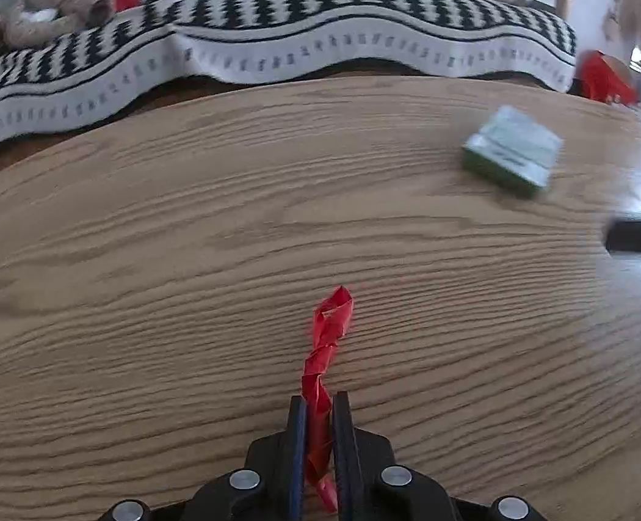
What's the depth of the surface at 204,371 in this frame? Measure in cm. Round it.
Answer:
14 cm
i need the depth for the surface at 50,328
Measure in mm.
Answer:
153 mm
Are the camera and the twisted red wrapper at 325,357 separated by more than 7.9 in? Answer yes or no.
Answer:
no
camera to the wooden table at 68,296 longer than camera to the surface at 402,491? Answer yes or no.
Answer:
yes
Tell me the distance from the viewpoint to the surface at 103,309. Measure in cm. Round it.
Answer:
16 cm
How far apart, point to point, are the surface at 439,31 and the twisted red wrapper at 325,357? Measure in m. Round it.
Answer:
0.86 m
